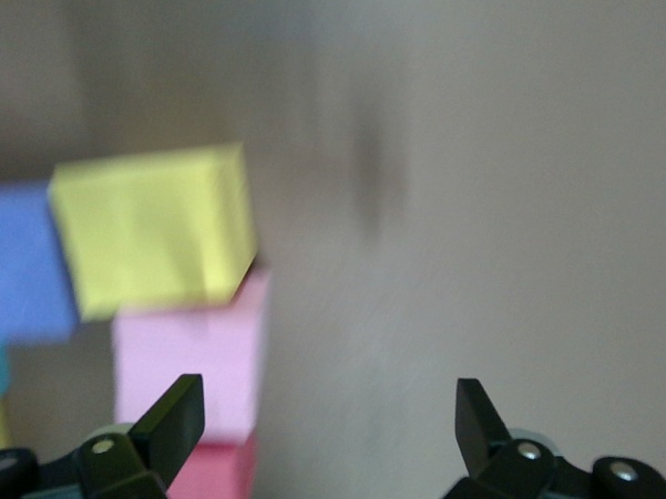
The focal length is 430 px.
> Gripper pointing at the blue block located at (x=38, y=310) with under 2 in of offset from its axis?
Nope
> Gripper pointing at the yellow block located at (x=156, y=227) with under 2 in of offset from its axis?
Nope
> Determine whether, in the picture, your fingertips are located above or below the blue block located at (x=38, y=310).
The fingertips appear below the blue block located at (x=38, y=310) in the picture.
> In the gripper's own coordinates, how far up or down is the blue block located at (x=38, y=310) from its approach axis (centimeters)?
In the gripper frame, the vertical correction needed to align with the blue block located at (x=38, y=310) is 3.0 cm up.
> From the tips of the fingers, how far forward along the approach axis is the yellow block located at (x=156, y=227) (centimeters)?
The yellow block located at (x=156, y=227) is 1.7 cm ahead.
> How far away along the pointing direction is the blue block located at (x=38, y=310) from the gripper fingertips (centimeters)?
Something like 2.0 cm.
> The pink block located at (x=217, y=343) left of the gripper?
Yep
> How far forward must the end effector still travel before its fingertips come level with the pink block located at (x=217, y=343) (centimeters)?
I'd say 2.3 cm.
